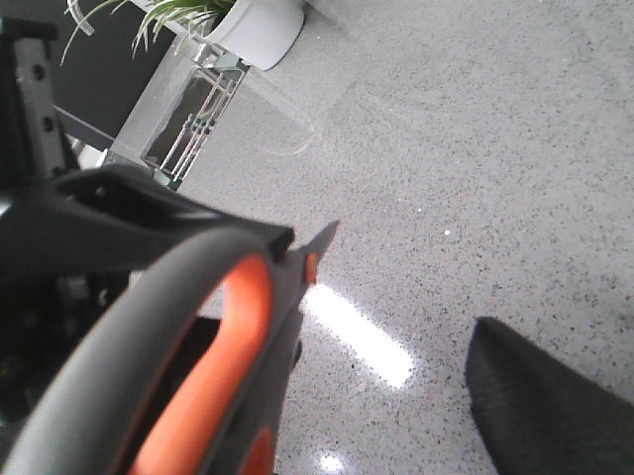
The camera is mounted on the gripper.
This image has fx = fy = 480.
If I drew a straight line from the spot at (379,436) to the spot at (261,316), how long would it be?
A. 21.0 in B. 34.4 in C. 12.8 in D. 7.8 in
C
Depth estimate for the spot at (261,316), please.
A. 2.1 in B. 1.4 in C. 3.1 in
C
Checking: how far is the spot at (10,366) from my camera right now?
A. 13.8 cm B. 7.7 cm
A
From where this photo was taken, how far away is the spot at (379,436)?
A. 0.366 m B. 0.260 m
A
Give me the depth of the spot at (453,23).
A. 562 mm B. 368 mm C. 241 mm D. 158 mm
A
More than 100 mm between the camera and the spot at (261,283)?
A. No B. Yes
A
